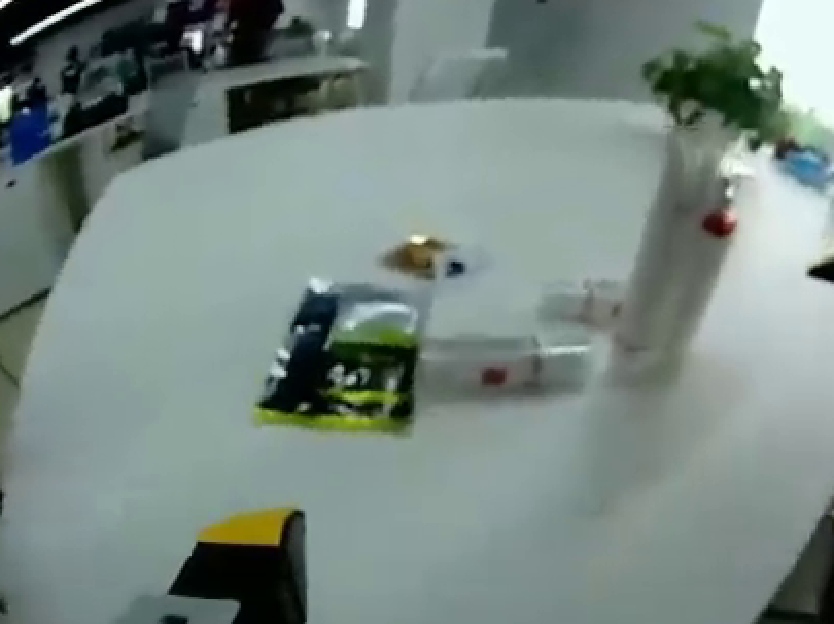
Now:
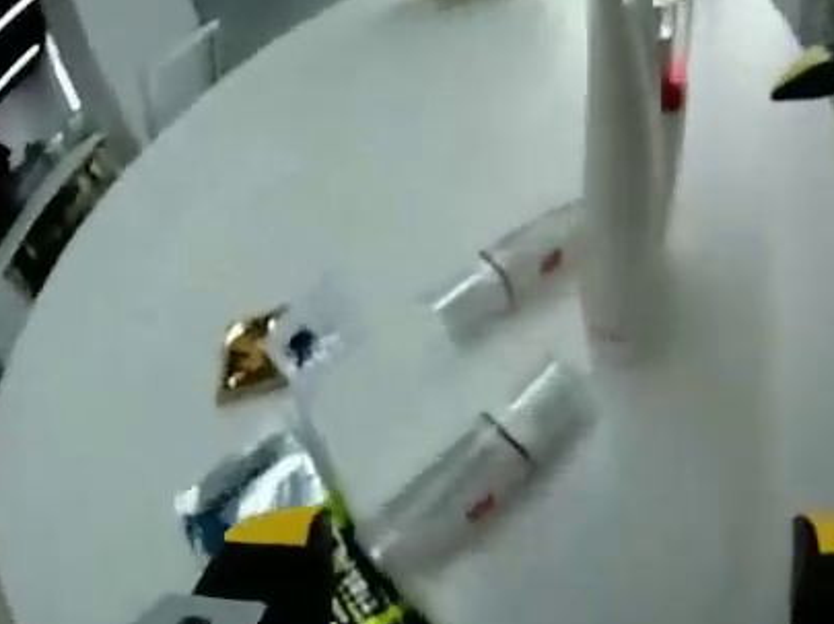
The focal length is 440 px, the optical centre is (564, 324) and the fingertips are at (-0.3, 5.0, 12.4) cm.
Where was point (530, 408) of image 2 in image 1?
[559, 355]
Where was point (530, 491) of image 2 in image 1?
[525, 398]
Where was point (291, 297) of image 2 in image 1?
[464, 242]
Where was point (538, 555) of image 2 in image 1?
[501, 426]
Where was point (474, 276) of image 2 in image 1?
[573, 290]
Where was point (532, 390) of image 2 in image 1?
[566, 349]
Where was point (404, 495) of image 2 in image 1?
[455, 342]
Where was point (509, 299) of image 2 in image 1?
[584, 312]
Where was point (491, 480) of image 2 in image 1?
[511, 362]
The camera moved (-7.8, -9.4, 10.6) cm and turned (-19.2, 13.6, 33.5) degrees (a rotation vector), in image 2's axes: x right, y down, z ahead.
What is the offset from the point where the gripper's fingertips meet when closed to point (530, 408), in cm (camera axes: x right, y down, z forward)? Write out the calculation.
Match in image 1: (559, 355)
Lens distortion: small
Corrected for the turn = (559, 355) rotated by (19.2, -13.6, -33.5) degrees = (431, 241)
Shift in y = 241 - 408 = -167 px
Pixels from centre = 241 - 324 = -83 px
Depth = (focal length * move down - pixels from centre * move ahead) / shift = (440 * (-9.4) - (-83) * 10.6) / (-167) = (-4136 - (-879.8)) / (-167) = -3256.2 / (-167) = 19.5 cm
Right of the camera = (x - centre x) * depth / focal length = (530 - 564) * 19.5 / 440 = -1.5 cm
Down from the camera = (y - centre y) * depth / focal length = (408 - 324) * 19.5 / 440 = 3.7 cm
From the fingertips = (right, down, depth) - fingertips = (-1.5, 3.7, 19.5) - (-0.3, 5.0, 12.4) = (-1.2, -1.3, 7.1) cm
Is that point where the fingertips would close? no
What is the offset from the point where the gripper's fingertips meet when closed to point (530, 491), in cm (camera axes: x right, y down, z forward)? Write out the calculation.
Match in image 1: (525, 398)
Lens distortion: small
Corrected for the turn = (525, 398) rotated by (19.2, -13.6, -33.5) degrees = (428, 298)
Shift in y = 298 - 491 = -193 px
Pixels from centre = 298 - 324 = -26 px
Depth = (focal length * move down - pixels from centre * move ahead) / shift = (440 * (-9.4) - (-26) * 10.6) / (-193) = (-4136 - (-275.6)) / (-193) = -3860.4 / (-193) = 20.0 cm
Right of the camera ≈ -1.6 cm
Down from the camera ≈ 8.0 cm
From the fingertips = (right, down, depth) - fingertips = (-1.6, 8.0, 20.0) - (-0.3, 5.0, 12.4) = (-1.3, 3.0, 7.6) cm
Is that point where the fingertips would close? no
